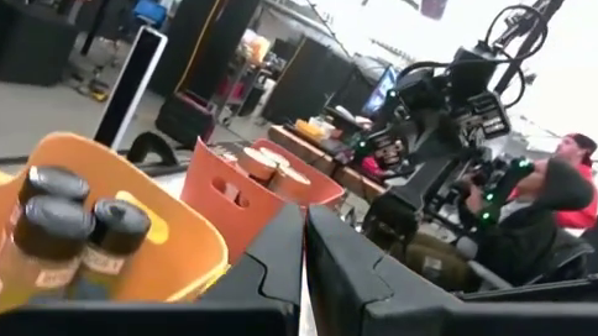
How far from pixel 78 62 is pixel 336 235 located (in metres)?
4.823

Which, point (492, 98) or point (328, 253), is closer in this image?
point (328, 253)

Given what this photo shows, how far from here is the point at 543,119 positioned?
156.16 inches

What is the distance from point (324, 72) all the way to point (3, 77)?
347.2 centimetres

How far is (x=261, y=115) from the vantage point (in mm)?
5470

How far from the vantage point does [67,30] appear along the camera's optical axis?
9.954ft

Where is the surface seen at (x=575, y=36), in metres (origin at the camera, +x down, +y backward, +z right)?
(-1.211, -3.802, 2.527)

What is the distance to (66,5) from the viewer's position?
3.359 meters

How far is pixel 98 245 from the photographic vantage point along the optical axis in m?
0.262

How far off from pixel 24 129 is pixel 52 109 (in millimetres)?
543

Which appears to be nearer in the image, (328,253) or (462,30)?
(328,253)

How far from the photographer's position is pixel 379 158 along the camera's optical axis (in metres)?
0.601

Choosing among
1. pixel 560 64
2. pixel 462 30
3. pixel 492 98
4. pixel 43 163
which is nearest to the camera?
pixel 43 163

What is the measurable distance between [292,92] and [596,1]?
3.176 meters

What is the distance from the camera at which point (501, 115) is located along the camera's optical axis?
504 millimetres

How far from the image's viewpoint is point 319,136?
2.095 metres

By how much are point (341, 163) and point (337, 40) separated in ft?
11.260

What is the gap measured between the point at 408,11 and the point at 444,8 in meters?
0.393

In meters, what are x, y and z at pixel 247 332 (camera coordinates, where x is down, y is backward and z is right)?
(0.014, -0.035, -0.005)

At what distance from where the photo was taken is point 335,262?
0.074m

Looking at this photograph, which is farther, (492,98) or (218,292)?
(492,98)

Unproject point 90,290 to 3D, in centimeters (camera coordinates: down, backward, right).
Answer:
(8.6, -27.0, -14.5)

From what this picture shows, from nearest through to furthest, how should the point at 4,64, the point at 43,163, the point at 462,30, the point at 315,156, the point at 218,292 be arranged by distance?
the point at 218,292 < the point at 43,163 < the point at 315,156 < the point at 4,64 < the point at 462,30
